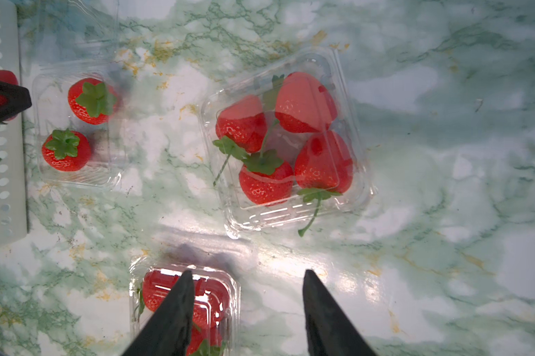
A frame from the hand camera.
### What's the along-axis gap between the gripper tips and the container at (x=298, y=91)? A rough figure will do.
Something like 9cm.

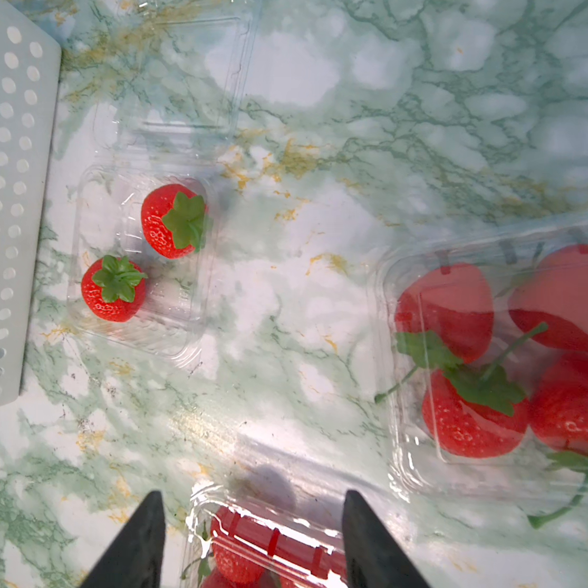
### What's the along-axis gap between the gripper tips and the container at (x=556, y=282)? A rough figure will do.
Something like 6cm.

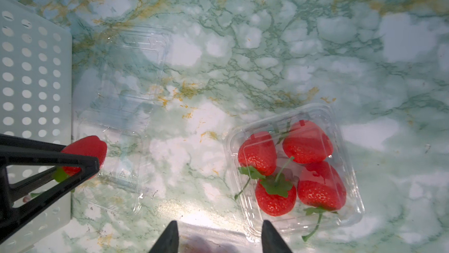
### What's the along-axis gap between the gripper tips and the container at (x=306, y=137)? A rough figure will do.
Something like 8cm.

